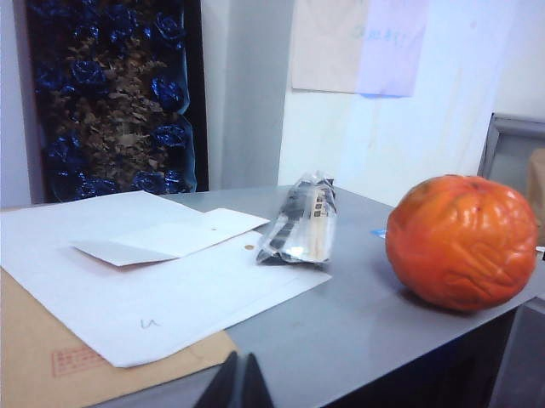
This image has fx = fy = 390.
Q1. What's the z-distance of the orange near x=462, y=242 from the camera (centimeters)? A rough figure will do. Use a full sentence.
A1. The range from the camera to the orange near x=462, y=242 is 19 cm.

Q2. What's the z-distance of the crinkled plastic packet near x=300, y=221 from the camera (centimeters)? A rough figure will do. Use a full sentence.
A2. The range from the camera to the crinkled plastic packet near x=300, y=221 is 31 cm.

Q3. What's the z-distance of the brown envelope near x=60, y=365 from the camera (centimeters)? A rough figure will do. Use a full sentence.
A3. The range from the camera to the brown envelope near x=60, y=365 is 14 cm.

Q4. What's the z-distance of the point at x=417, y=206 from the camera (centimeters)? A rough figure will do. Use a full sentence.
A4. The range from the camera to the point at x=417, y=206 is 21 cm.

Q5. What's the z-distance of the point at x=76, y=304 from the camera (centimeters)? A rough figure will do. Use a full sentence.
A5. The range from the camera to the point at x=76, y=304 is 18 cm.

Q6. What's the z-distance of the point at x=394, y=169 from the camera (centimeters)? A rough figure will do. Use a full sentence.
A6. The range from the camera to the point at x=394, y=169 is 76 cm.

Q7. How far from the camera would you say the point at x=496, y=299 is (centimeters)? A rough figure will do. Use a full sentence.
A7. The photo places the point at x=496, y=299 at a depth of 19 cm.

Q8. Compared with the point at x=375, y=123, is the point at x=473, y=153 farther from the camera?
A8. Yes

